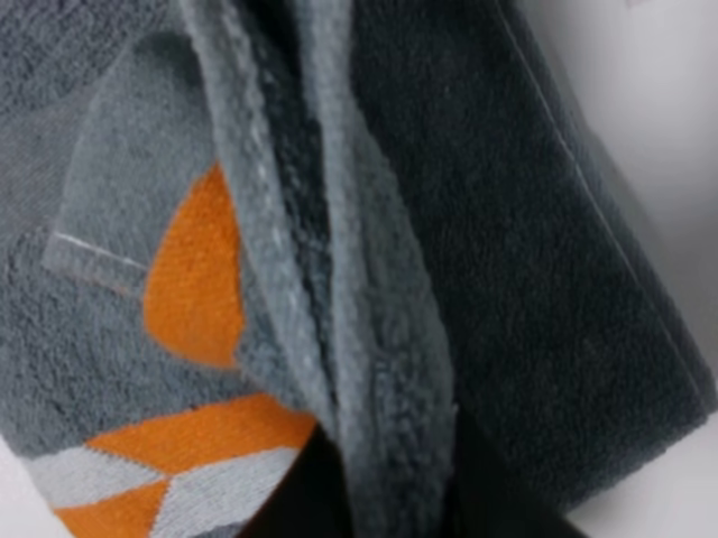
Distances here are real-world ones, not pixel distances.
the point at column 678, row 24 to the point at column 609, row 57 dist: 1.6 centimeters.
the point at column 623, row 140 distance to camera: 16.1 centimeters.
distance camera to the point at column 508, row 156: 16.0 centimeters.
